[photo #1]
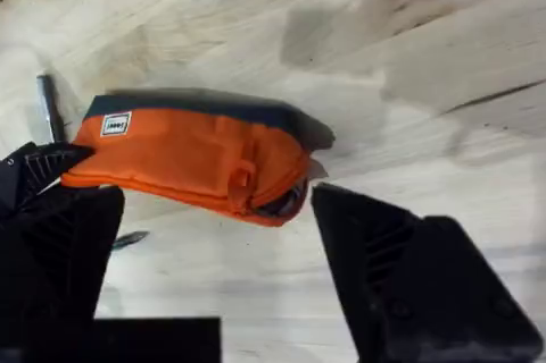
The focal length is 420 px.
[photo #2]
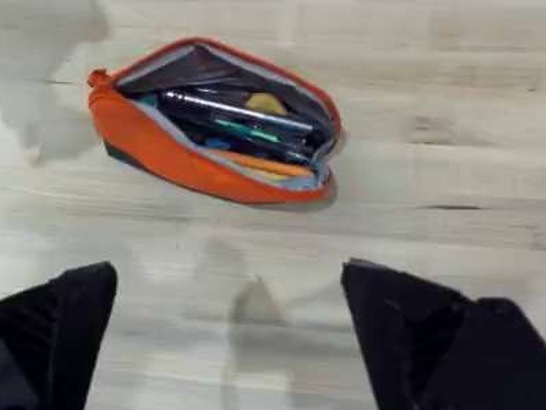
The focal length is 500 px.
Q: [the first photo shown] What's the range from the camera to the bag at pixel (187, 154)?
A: 11.9 inches.
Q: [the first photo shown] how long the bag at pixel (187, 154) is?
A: close to 9.0 inches
